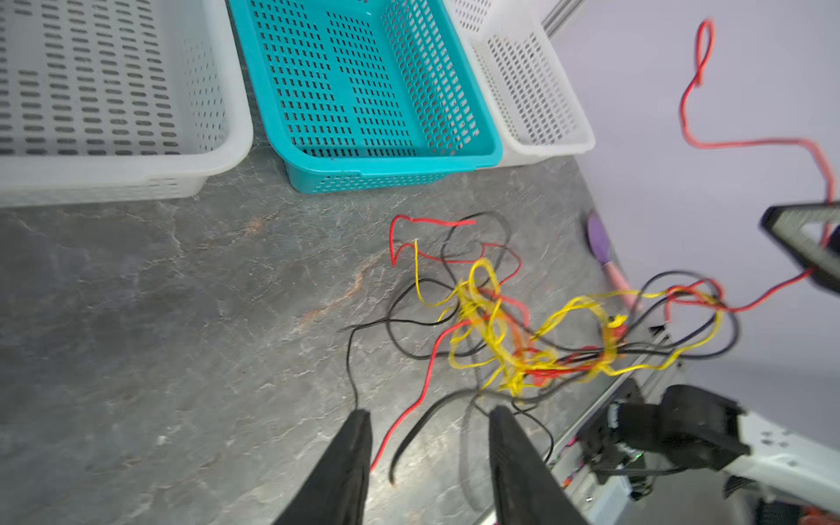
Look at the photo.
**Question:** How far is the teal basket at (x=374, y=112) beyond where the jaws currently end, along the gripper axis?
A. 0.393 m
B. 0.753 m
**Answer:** A.

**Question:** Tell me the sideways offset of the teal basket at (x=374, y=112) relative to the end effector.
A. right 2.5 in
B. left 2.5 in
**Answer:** B.

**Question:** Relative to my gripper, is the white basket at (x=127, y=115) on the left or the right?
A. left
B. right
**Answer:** A.

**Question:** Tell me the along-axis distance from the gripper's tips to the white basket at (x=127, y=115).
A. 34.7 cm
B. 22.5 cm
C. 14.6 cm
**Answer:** B.

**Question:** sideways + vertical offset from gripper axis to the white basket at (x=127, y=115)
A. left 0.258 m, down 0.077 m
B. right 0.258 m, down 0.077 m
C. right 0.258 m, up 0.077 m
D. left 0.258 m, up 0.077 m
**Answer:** D.

